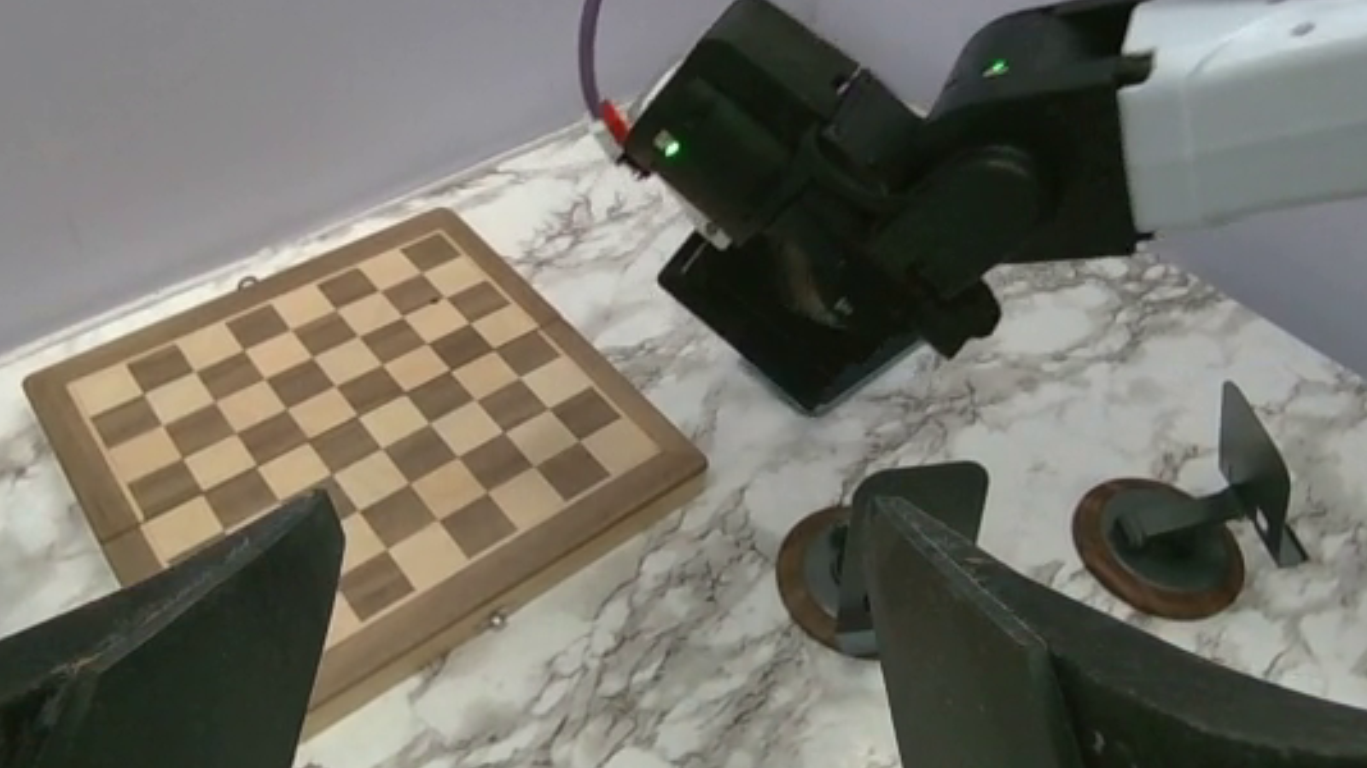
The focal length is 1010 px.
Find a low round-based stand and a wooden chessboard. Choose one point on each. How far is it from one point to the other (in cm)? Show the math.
Low round-based stand: at (1183, 577), depth ≈ 54.9 cm
Wooden chessboard: at (398, 375), depth ≈ 59.7 cm
Offset across the image ≈ 45.8 cm
Depth offset = 59.7 − 54.9 = 4.8 cm
Straight-line distance = √(offset across the image² + depth offset²) = √(45.8² + 4.8²) = 46.1 cm
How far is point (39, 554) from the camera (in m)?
0.533
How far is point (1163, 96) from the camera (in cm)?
27.2
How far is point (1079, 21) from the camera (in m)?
0.311
